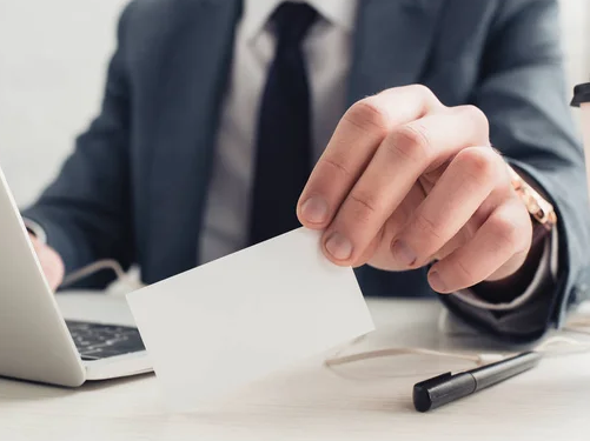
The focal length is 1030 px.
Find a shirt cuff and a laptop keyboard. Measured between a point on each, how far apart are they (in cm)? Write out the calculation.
Shirt cuff: at (532, 288), depth ≈ 58.4 cm
Laptop keyboard: at (104, 340), depth ≈ 54.5 cm
Difference across the image ≈ 24.0 cm
Depth difference = 58.4 - 54.5 = 3.9 cm
Total distance = sqrt(difference across the image^2 + depth difference^2) = sqrt(24.0^2 + 3.9^2) = 24.3 cm
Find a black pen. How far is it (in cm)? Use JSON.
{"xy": [469, 381], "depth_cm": 46.2}
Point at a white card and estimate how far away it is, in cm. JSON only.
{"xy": [247, 318], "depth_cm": 45.2}
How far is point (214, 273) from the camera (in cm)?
44.8
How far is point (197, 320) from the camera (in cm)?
44.6
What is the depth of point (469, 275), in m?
0.507
